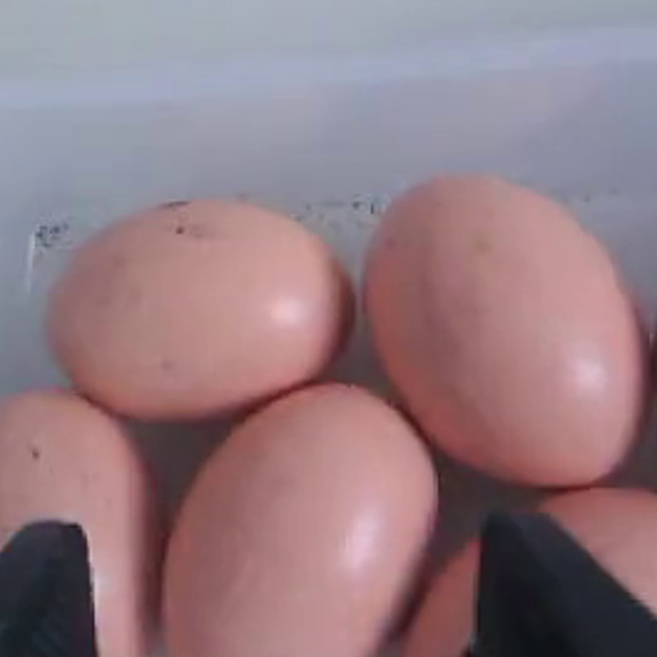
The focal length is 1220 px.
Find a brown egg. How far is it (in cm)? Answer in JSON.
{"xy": [307, 518], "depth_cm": 19.5}
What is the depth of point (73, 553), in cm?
10.9
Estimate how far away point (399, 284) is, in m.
0.202
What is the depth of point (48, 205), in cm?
27.4
